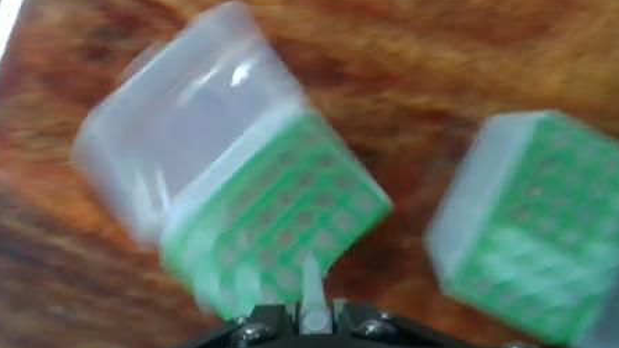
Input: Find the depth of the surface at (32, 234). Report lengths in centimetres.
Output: Close to 53.7 centimetres.
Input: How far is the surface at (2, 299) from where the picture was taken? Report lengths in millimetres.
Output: Close to 543 millimetres.
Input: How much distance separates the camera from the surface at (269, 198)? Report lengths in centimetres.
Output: Its depth is about 38.0 centimetres.
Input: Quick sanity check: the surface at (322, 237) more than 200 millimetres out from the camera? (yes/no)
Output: yes
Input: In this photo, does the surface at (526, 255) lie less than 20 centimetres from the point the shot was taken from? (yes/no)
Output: no
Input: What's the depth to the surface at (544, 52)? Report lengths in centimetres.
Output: It's roughly 50.8 centimetres from the lens.
